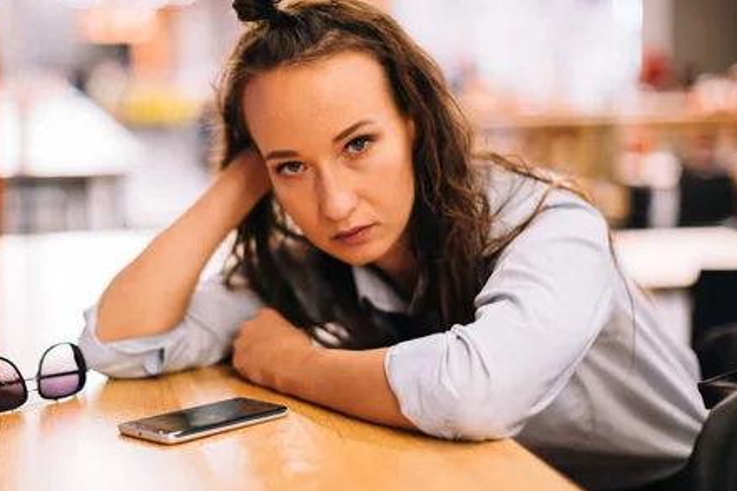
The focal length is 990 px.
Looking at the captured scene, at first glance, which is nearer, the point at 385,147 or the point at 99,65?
the point at 385,147

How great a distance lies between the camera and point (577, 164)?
829 cm

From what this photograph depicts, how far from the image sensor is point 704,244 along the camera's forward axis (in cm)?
359

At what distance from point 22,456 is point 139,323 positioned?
0.42 m

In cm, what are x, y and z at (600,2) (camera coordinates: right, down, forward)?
(239, -251, 1031)

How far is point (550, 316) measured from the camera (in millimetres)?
1208

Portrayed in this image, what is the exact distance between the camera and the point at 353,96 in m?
1.37

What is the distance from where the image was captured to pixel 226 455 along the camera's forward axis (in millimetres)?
1087

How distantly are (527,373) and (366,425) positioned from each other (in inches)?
7.9

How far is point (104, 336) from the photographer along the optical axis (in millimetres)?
1504

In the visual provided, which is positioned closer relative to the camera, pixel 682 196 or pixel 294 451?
pixel 294 451

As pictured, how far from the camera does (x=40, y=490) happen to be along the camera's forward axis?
1002mm

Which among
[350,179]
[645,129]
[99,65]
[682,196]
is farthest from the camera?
[99,65]

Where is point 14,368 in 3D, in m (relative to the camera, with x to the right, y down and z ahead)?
(-0.47, 0.16, 1.28)

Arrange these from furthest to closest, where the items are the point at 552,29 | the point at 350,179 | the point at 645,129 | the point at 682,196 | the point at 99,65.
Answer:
the point at 99,65, the point at 552,29, the point at 645,129, the point at 682,196, the point at 350,179

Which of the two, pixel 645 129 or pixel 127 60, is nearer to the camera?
pixel 645 129

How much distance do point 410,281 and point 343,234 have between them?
27 centimetres

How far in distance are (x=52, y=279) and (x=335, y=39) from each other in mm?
1295

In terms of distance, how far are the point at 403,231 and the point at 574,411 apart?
0.38m

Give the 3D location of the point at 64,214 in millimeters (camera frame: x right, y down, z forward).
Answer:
(-2348, -239, 7514)

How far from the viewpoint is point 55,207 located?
8849 mm

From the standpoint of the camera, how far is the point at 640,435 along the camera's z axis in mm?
1535

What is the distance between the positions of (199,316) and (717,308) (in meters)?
1.42
